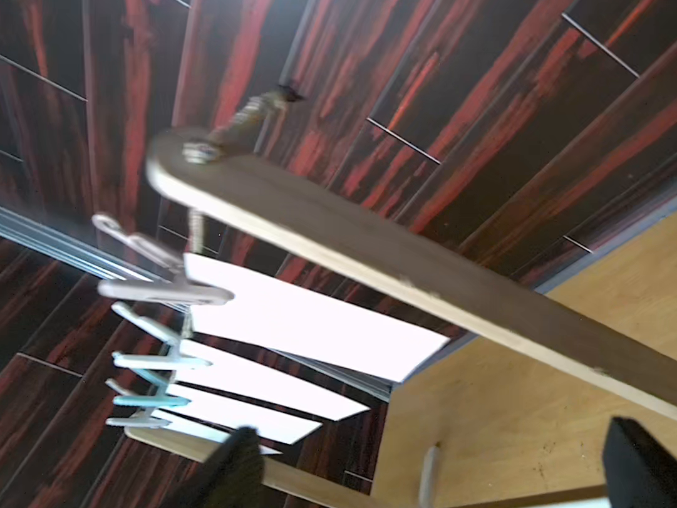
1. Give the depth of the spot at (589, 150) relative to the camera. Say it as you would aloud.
Forty-six centimetres
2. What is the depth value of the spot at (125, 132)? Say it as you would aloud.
Sixty-nine centimetres
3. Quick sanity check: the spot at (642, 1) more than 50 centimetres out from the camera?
No
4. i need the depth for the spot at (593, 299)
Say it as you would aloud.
Fifty-three centimetres
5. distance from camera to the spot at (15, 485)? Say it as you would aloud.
Eighty-seven centimetres
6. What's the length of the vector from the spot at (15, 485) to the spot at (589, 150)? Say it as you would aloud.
One hundred four centimetres
